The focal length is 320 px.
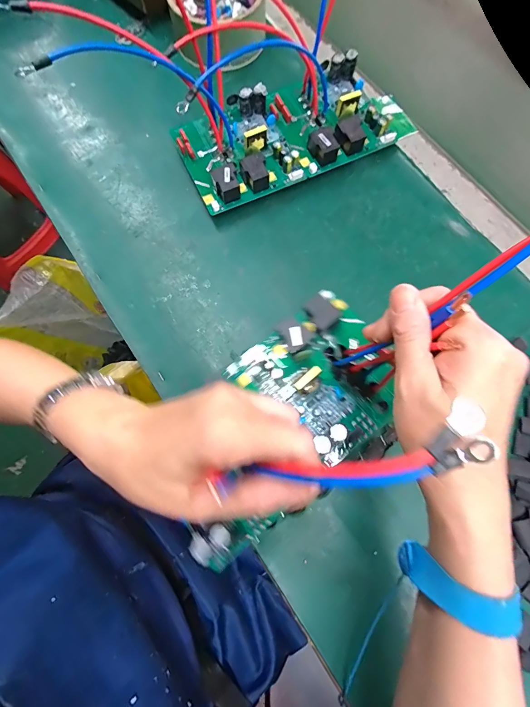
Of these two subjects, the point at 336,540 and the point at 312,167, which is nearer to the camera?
the point at 336,540

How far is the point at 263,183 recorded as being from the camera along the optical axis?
0.35 meters

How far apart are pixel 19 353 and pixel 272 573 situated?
0.966 ft

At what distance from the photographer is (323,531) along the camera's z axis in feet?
0.95

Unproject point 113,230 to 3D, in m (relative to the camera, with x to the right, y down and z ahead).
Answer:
(-0.173, -0.141, 0.370)

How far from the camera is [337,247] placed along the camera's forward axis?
1.214 feet

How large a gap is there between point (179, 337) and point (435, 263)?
0.963 ft

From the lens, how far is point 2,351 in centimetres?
28.0

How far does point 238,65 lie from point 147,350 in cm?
40.9

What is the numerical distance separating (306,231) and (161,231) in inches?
6.59

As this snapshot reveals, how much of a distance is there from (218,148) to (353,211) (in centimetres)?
17.1

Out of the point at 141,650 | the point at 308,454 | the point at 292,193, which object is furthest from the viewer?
the point at 292,193

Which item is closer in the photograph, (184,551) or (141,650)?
(141,650)

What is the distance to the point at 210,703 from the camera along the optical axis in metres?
0.32

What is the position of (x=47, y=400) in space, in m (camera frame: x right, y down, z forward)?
(-0.146, 0.031, 0.217)

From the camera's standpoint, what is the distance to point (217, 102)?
335 millimetres

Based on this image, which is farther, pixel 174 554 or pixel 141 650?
pixel 174 554

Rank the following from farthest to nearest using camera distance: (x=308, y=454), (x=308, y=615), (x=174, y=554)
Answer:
1. (x=174, y=554)
2. (x=308, y=615)
3. (x=308, y=454)

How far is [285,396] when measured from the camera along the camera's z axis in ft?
0.98

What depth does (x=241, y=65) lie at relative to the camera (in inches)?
17.27

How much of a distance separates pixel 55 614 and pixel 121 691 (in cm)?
5.3

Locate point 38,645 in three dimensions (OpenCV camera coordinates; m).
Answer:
(-0.107, 0.138, 0.153)

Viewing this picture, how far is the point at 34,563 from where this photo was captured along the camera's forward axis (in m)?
0.19
